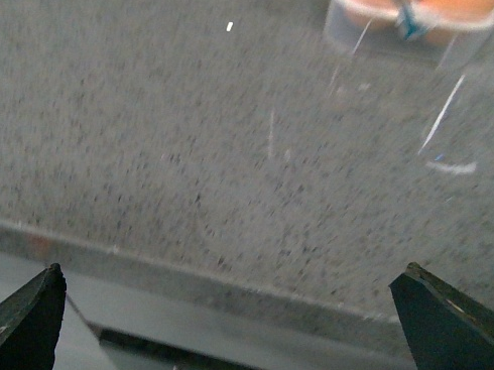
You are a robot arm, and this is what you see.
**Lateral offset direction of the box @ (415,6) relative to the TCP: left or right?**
right

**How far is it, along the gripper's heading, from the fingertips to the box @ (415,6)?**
around 18.1 centimeters

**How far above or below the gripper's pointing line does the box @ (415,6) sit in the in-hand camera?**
up 4.7 centimeters

